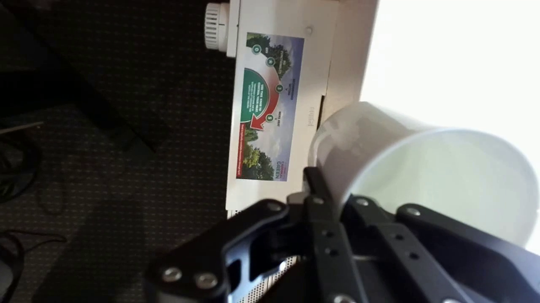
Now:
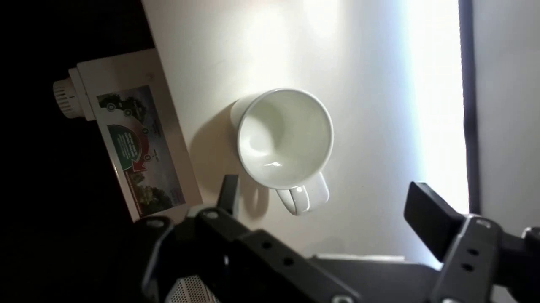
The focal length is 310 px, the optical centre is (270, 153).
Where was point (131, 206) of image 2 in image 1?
[232, 163]
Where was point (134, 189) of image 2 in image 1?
[242, 146]
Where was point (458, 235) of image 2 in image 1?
on the gripper
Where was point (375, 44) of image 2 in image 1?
out of view
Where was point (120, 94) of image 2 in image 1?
[271, 38]
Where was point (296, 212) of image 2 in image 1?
hidden
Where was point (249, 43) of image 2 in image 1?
[491, 19]
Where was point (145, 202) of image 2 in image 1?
[247, 164]
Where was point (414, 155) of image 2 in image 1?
out of view
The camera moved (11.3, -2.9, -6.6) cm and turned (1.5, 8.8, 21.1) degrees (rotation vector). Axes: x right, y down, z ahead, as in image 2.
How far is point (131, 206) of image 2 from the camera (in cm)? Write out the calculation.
In image 1: (232, 163)
Lens distortion: small
With the camera's turn undone = (232, 163) rotated by (-1.5, -8.8, -21.1) degrees = (191, 194)
Parallax in x = 191 − 131 = 60 px
Pixels from centre = 191 − 270 = -79 px
Depth = (focal length × move right − pixels from centre × move ahead) / parallax = (310 × 11.3 − (-79) × (-6.6)) / 60 = (3503 − 521.4) / 60 = 2981.6 / 60 = 49.7 cm
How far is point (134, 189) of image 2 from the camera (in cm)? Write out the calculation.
In image 1: (242, 146)
Lens distortion: small
With the camera's turn undone = (242, 146) rotated by (-1.5, -8.8, -21.1) degrees = (195, 174)
Parallax in x = 195 − 134 = 61 px
Pixels from centre = 195 − 270 = -75 px
Depth = (focal length × move right − pixels from centre × move ahead) / parallax = (310 × 11.3 − (-75) × (-6.6)) / 61 = (3503 − 495) / 61 = 3008 / 61 = 49.3 cm
